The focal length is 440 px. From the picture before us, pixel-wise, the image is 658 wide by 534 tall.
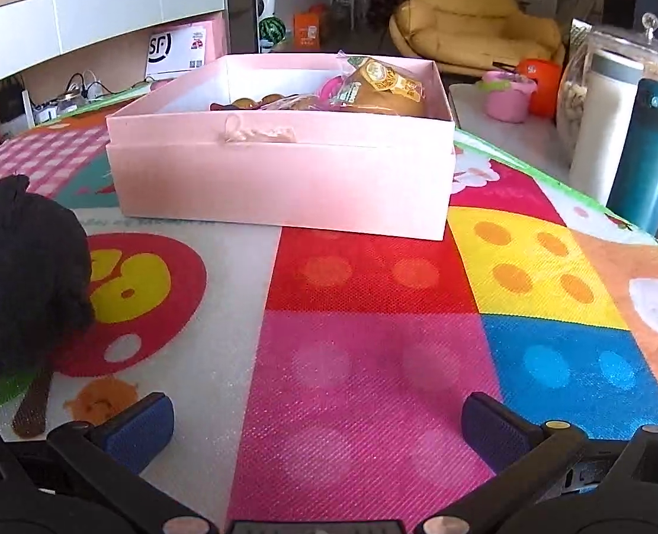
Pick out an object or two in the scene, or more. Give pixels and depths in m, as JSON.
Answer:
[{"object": "black plush toy", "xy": [3, 285], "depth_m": 0.131}, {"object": "white bottle", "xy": [607, 125], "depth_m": 0.422}, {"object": "teal bottle", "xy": [654, 155], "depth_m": 0.320}, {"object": "pink box", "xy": [281, 173], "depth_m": 0.231}, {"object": "bagged bun", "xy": [382, 84], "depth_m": 0.267}, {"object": "colourful mat", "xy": [370, 368], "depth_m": 0.169}]

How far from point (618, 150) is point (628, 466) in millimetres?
498

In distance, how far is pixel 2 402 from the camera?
14.5cm

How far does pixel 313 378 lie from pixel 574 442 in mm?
104

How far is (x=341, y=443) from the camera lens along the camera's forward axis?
0.464 feet

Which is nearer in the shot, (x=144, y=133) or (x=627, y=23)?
(x=144, y=133)

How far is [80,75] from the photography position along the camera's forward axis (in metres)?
1.448

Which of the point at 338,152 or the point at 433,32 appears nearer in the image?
the point at 338,152

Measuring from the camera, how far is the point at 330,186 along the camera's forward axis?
23.1 cm

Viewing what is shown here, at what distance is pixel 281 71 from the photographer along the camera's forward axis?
0.375 m

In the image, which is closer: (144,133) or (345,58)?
(144,133)

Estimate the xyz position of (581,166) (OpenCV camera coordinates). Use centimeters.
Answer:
(31.2, -12.8, 47.4)

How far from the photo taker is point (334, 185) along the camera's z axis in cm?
23.1

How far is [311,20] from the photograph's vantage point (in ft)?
11.953

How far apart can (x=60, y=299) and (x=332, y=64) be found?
12.08 inches

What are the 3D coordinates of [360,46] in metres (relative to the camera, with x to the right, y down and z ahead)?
(0.292, -1.987, 3.626)

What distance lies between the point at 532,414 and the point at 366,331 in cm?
7.7

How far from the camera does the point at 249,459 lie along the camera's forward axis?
13.5cm
